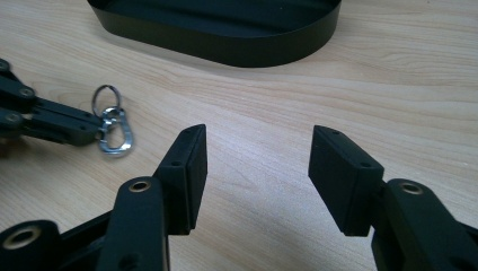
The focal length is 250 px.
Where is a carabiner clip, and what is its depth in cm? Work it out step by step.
Location: (113, 112)
Endpoints: (100, 131), (131, 131)
Size in the image = 131 − 100 = 31 px
Actual size ≈ 2.3 cm
Depth = focal length × actual size / size in the image = 250 × 2.3 / 31 = 18.5 cm
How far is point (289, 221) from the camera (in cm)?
13.6
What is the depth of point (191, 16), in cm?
27.5
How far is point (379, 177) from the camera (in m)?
0.071
